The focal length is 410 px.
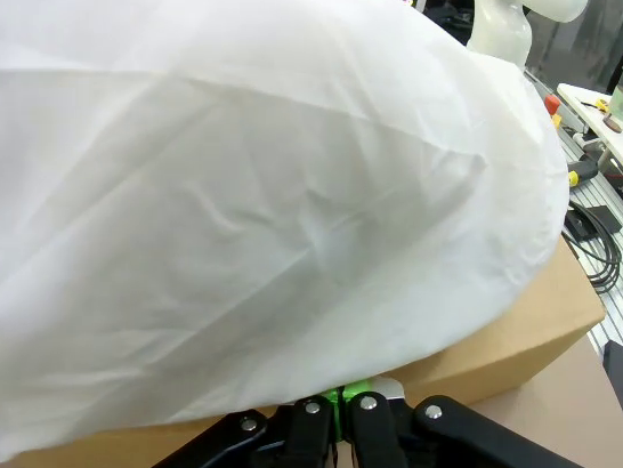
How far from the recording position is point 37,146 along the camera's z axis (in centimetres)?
6.9

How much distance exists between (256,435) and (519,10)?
72.8 centimetres

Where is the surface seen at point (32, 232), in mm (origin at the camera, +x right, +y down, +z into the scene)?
(-56, -1, 69)

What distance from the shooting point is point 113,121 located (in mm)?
70

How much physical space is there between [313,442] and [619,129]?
41.64 inches

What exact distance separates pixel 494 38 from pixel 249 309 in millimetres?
675

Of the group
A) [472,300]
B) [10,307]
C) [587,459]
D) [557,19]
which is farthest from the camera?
[557,19]

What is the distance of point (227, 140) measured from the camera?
7.7cm

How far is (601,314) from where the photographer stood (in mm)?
204

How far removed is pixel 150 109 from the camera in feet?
0.23

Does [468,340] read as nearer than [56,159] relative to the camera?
No

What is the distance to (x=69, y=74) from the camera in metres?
0.07

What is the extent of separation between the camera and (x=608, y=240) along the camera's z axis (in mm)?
582

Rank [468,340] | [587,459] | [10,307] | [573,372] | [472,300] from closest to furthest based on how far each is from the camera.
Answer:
[10,307] → [472,300] → [468,340] → [587,459] → [573,372]

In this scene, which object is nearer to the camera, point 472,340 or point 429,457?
point 429,457

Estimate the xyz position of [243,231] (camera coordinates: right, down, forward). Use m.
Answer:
(-0.014, -0.001, 0.084)

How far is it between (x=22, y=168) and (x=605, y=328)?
66.8cm

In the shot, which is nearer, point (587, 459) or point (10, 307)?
point (10, 307)

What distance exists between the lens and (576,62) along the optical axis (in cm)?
252.2

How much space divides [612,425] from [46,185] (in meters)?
0.40

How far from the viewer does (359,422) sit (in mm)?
93

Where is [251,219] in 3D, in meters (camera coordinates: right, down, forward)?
(-0.012, -0.003, 0.083)

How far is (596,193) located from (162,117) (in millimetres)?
875
